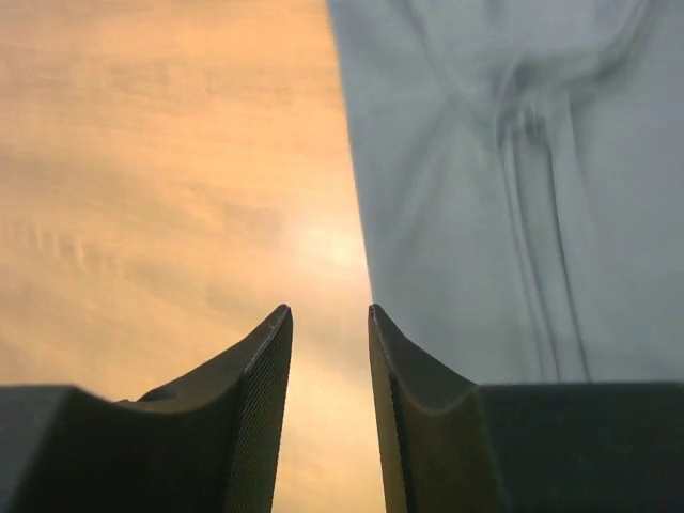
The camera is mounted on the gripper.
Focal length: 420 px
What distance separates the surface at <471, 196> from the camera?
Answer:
Looks like 25.2 centimeters.
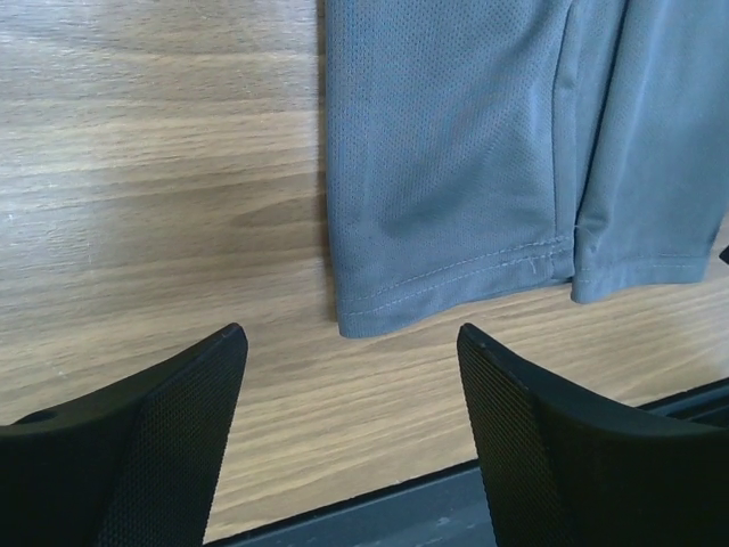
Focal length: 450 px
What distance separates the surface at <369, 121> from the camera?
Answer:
Looks like 15.7 centimeters.
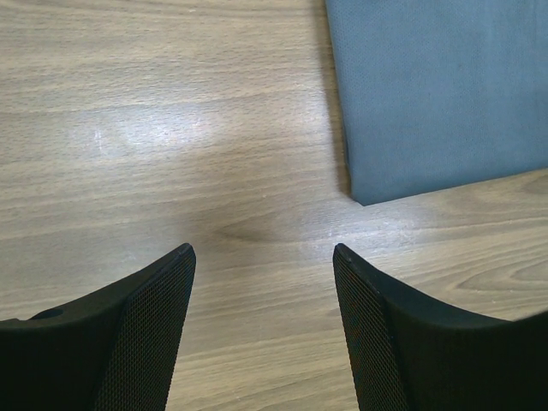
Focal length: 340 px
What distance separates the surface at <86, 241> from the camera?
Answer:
Looks like 19.8 centimeters.
